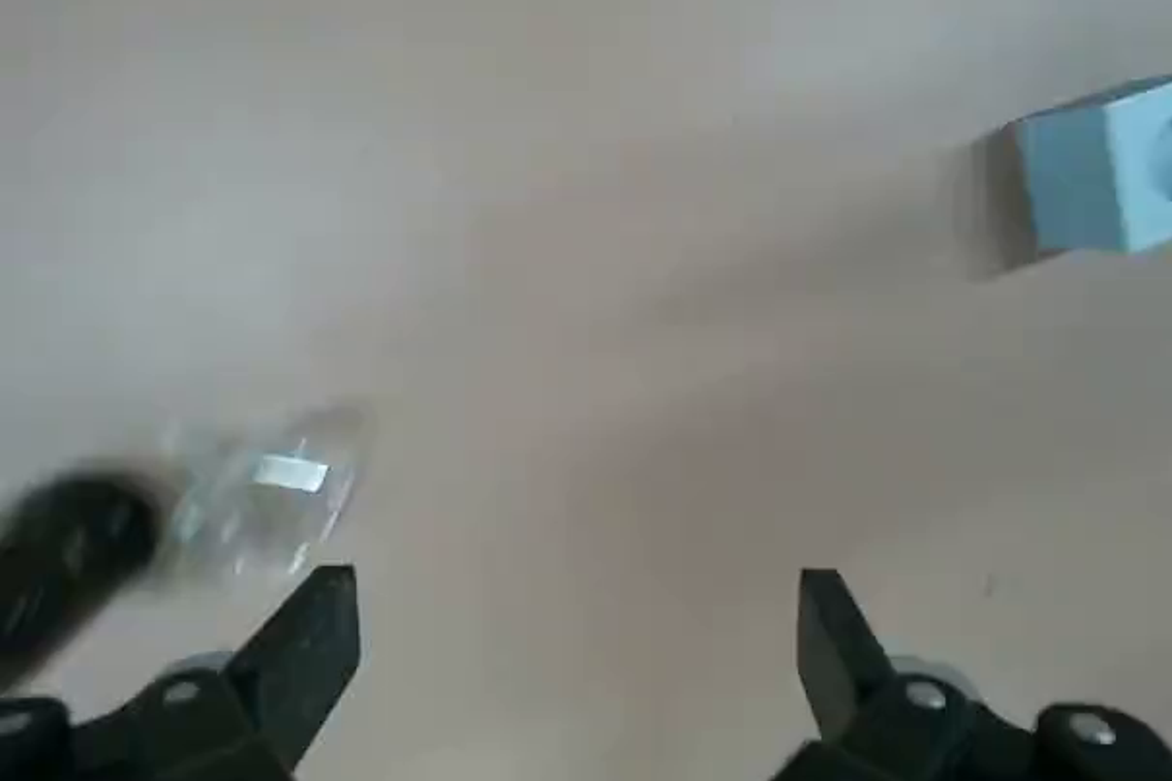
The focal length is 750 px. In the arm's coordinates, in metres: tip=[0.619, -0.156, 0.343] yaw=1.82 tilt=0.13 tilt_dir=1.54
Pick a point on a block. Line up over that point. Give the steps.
Block: at (1130, 165)
Spot straight below the gripper: (554, 330)
Offset right in the picture ~ 0.333 m
Offset up in the picture ~ 0.102 m
Picture right, in the arm's axes = (cos(yaw), sin(yaw)) = (cos(1.82), sin(1.82)) = (-0.247, 0.969)
Picture up, in the arm's axes = (-sin(yaw), cos(yaw)) = (-0.969, -0.247)
Move = offset right * picture right + offset up * picture up = 0.333 * (-0.247, 0.969) + 0.102 * (-0.969, -0.247) = (-0.181, 0.297) m
New position = tip + move = (0.619, -0.156) + (-0.181, 0.297) = (0.438, 0.141) m
Length of the move = sqrt((-0.181)**2 + 0.297**2) = 0.348 m
Lined up already (within 0.02 m)? 0.348 >= 0.02, so no
